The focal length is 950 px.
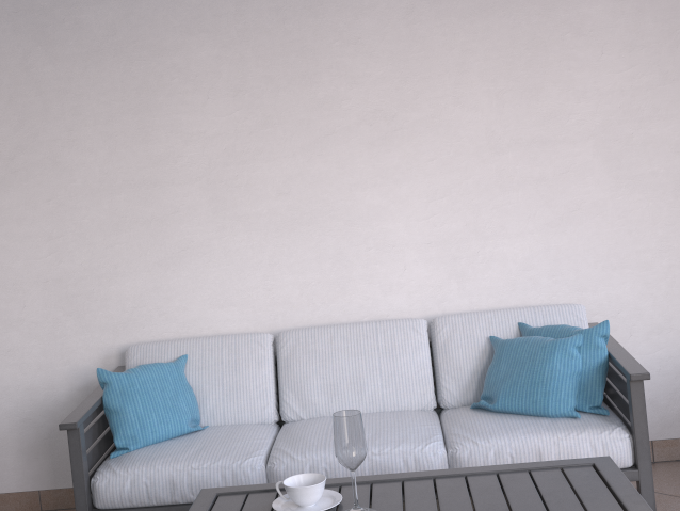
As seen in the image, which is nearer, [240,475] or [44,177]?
[240,475]

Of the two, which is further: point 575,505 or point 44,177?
point 44,177

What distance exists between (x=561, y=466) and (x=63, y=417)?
8.12ft

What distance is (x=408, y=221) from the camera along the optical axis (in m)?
4.25

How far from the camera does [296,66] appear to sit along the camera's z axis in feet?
13.8

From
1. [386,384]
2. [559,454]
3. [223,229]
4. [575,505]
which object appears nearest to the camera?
[575,505]

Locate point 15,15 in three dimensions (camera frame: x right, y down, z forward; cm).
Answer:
(-150, -110, 426)

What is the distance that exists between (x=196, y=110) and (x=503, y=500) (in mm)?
2356

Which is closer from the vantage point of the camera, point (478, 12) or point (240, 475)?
point (240, 475)

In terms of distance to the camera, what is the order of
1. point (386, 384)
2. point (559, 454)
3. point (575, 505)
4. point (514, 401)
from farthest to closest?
point (386, 384) > point (514, 401) > point (559, 454) > point (575, 505)

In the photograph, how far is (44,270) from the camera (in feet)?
14.3

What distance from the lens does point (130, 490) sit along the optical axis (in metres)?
3.57

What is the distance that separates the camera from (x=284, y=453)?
3.59 metres

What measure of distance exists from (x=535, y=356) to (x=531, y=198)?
803 millimetres

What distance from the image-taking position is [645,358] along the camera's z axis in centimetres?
425

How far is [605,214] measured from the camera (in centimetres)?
421

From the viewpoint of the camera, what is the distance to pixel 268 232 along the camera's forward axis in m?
4.29

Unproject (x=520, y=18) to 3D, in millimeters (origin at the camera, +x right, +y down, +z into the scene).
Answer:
(800, -1047, 4151)

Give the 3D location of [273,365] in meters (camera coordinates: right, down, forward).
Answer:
(-0.29, 0.47, 4.11)

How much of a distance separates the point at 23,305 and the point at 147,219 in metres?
0.71

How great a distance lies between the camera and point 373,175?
424 cm

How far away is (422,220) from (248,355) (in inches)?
38.4

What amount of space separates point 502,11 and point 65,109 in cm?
203
